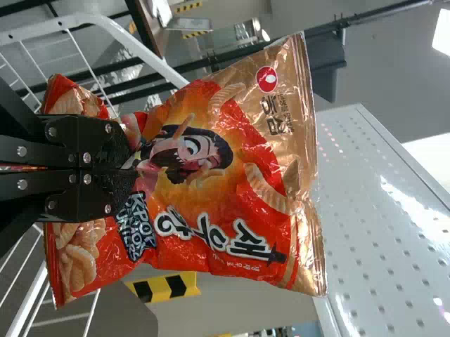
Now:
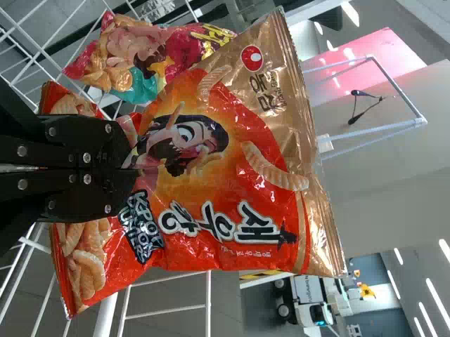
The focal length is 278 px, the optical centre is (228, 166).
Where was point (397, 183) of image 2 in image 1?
hidden
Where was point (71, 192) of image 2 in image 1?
on the gripper
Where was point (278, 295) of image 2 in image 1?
out of view
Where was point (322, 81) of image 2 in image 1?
hidden
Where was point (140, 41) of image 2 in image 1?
hidden
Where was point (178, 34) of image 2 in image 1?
hidden
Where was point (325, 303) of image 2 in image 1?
out of view
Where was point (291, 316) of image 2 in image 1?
out of view
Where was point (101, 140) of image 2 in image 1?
on the gripper
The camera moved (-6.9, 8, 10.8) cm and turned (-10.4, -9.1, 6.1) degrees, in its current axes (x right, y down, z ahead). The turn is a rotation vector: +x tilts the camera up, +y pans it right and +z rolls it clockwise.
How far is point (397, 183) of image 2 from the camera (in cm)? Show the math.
Match in image 1: hidden, so can't triangulate
Estimated depth ≈ 122.5 cm
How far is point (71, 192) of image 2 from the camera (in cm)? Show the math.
Match in image 1: it moves with the camera, so can't triangulate
Estimated depth ≈ 11.7 cm
